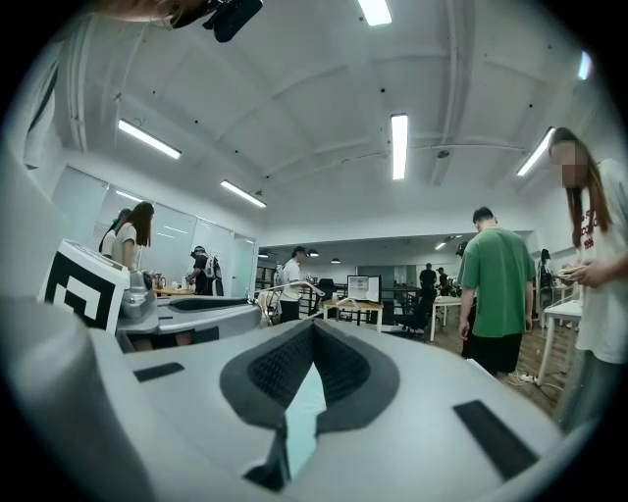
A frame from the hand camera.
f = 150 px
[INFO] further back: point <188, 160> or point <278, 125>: point <188, 160>
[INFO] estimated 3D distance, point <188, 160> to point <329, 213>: 12.5 feet
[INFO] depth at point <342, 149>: 8.5 feet
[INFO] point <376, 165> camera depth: 9.3 feet
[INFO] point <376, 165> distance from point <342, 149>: 2.8 feet
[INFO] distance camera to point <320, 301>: 9.9 feet
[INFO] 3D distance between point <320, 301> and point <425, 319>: 6.5 feet
